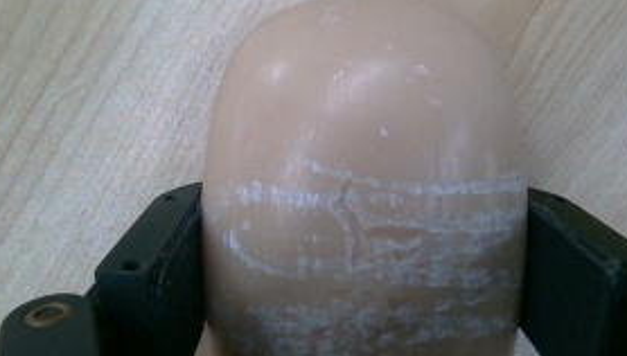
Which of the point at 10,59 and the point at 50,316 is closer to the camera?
the point at 50,316

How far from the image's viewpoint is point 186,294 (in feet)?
0.240

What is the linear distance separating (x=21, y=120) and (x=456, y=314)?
0.301 feet

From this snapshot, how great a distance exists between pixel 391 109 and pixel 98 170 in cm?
6.6

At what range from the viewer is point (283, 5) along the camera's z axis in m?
0.098

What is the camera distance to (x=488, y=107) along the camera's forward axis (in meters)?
0.070

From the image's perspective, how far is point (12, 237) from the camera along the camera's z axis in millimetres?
103

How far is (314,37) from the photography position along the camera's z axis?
0.236 ft

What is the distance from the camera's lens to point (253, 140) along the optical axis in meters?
0.069

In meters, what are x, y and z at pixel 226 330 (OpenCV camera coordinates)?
(-0.013, 0.023, 0.073)

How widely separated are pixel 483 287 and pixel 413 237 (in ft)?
0.044

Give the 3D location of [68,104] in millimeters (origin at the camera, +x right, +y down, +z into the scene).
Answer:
(-50, -15, 100)

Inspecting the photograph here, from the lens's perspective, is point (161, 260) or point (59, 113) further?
point (59, 113)

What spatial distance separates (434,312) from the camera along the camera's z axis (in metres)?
0.067

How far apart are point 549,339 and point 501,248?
17 millimetres

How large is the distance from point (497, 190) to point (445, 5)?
0.149ft

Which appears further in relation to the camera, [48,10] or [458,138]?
[48,10]

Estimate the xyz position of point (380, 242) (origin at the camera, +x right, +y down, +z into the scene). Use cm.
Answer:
(0.9, 0.9, 6.5)

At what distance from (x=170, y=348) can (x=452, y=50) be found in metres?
0.058

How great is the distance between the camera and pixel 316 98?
0.067 metres

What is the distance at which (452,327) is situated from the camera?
68 millimetres
